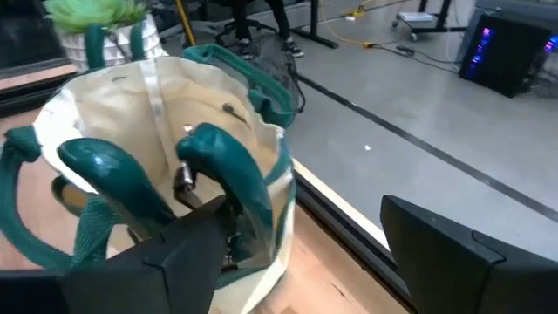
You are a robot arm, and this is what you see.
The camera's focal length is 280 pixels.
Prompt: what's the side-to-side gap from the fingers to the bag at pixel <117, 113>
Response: left: 15.6 cm

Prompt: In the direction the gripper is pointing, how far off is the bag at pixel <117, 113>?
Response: about 14.5 cm

